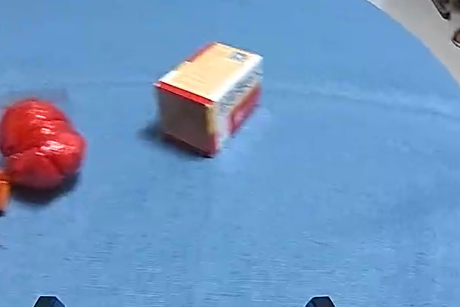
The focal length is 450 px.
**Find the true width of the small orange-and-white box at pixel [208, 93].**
Roughly 6.6 centimeters.

